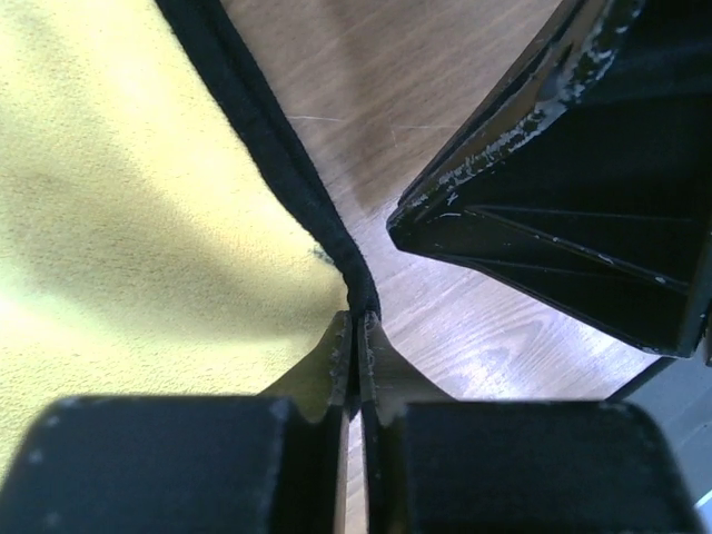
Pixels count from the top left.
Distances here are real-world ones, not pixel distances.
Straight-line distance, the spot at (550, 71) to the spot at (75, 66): 123 mm.
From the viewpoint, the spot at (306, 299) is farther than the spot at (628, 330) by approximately 59 mm.
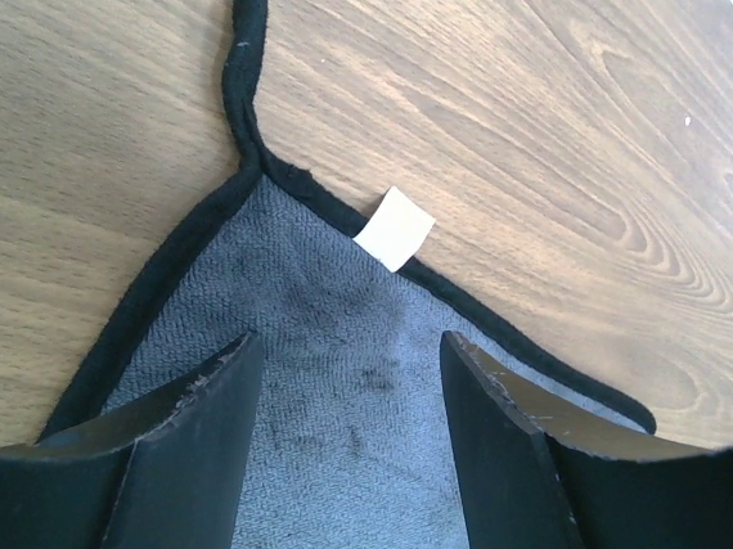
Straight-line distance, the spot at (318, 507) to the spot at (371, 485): 22 mm.
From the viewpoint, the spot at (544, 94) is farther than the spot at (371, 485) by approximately 50 mm.
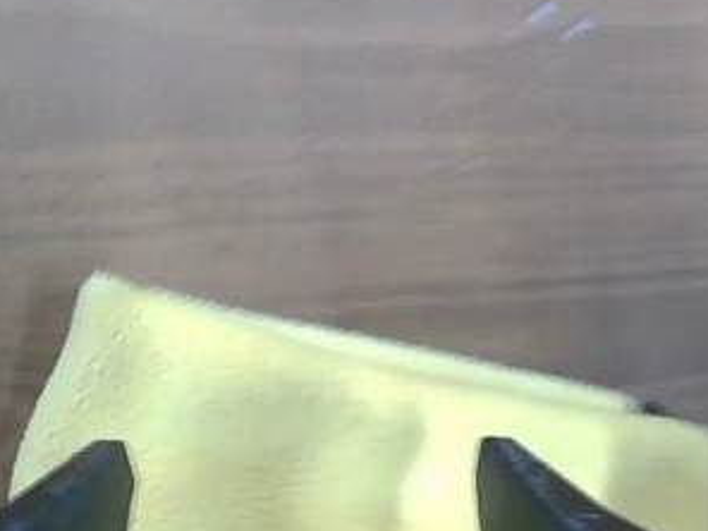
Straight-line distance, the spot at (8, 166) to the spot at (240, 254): 51 mm.
